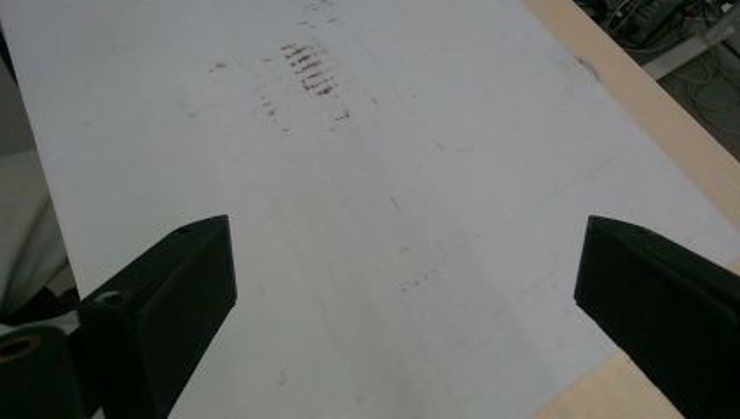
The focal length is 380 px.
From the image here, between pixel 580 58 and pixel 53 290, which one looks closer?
pixel 580 58

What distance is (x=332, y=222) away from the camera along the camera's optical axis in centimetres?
30.4

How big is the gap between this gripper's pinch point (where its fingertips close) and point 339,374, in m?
0.18

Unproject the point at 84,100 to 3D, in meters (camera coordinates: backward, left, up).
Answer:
(-0.330, 0.249, 0.095)

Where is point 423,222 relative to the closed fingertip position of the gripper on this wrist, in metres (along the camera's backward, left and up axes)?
(-0.199, -0.035, -0.005)

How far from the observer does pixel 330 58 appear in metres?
0.37

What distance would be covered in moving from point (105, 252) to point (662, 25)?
1745 millimetres

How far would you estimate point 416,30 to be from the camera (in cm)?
40.0

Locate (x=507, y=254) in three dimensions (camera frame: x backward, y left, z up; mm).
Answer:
(-308, -112, -37)

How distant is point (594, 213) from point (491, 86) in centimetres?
15.5

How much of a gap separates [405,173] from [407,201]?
0.03m

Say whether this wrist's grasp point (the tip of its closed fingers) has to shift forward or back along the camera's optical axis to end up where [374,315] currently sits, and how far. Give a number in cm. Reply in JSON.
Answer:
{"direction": "forward", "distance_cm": 16.6}

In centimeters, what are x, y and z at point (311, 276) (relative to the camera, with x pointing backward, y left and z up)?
(-28.6, 4.4, -5.1)

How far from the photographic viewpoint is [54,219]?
44.4cm

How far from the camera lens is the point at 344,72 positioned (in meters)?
0.37

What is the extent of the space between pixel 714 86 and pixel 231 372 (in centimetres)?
190.4

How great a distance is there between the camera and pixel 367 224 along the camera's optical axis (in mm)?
307

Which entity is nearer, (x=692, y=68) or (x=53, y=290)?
(x=53, y=290)

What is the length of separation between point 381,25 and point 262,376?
0.35 m

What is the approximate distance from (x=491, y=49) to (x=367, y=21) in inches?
5.27

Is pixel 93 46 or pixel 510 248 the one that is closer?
pixel 510 248

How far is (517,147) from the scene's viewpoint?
0.35 metres

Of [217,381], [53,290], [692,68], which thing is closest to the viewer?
[217,381]

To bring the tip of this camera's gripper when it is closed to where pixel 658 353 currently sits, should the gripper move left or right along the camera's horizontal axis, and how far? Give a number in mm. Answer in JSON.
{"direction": "right", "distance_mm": 47}

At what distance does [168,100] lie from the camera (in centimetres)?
33.7

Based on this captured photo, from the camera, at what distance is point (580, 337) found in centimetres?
28.6

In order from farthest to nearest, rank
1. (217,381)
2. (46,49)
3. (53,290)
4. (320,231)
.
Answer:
(53,290), (46,49), (320,231), (217,381)
